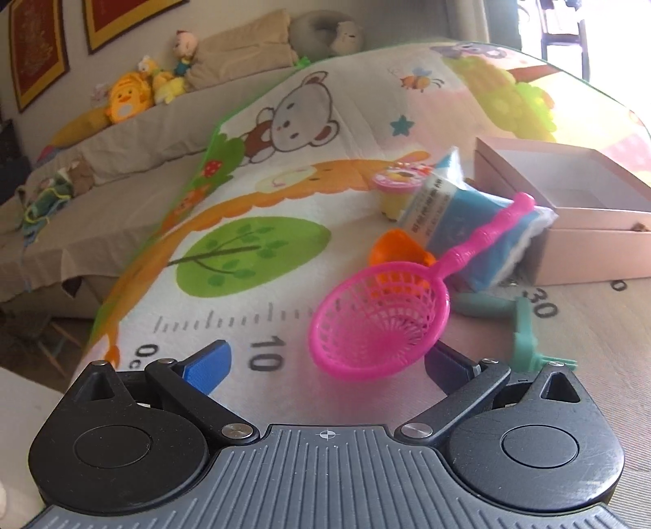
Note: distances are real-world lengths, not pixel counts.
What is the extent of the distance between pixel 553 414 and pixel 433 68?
63.5 cm

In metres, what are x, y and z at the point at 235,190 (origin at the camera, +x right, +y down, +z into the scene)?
(-0.151, -0.130, 0.475)

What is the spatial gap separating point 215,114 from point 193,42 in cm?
45.2

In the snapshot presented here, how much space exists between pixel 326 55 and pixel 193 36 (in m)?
0.666

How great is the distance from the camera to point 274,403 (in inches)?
6.40

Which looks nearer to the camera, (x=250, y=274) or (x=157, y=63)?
(x=250, y=274)

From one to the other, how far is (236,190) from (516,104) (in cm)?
52.9

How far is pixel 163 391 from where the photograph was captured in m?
0.076

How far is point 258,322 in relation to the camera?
0.724 ft

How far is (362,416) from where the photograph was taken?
0.491 feet

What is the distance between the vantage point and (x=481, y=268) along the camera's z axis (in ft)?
0.608

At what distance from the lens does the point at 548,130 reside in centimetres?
38.9

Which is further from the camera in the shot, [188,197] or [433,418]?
[188,197]

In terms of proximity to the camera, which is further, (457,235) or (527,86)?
(527,86)

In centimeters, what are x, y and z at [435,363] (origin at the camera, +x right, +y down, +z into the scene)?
(4.7, 4.1, 12.2)

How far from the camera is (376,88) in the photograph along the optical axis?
536mm

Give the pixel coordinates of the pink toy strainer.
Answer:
(381,322)

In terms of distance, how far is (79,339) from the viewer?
915 millimetres
